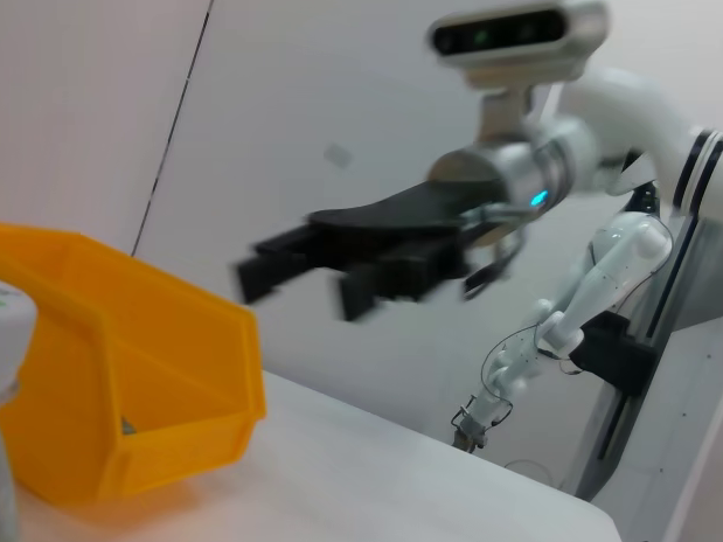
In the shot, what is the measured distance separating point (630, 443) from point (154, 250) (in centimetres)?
150.2

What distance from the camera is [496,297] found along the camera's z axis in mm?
2396

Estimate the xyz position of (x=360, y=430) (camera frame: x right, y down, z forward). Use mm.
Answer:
(-1, 162, 723)

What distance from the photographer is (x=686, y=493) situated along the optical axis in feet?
6.09

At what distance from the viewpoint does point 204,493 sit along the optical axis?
19.08 inches

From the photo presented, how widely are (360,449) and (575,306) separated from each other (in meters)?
1.28

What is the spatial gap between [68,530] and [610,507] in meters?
1.81

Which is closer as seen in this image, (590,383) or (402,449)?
(402,449)

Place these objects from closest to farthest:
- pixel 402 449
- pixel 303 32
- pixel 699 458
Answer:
pixel 402 449 → pixel 303 32 → pixel 699 458

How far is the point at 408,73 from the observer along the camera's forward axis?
31.79 inches

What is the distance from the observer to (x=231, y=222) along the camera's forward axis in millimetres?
846

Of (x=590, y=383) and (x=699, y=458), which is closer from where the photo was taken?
(x=699, y=458)

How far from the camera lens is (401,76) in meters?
0.81

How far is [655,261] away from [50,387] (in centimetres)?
167.1

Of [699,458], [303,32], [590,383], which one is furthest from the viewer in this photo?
[590,383]

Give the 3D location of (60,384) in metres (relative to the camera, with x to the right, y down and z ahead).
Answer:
(-0.167, 0.063, 0.395)

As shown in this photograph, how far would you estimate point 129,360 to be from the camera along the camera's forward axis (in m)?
0.53

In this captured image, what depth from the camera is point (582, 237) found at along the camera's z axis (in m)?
2.32

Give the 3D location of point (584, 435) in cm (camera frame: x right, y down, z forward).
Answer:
(64.8, 47.8, 208.8)

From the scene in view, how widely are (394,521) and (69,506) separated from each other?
0.24m

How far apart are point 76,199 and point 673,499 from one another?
1698mm

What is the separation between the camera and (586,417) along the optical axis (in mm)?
2229
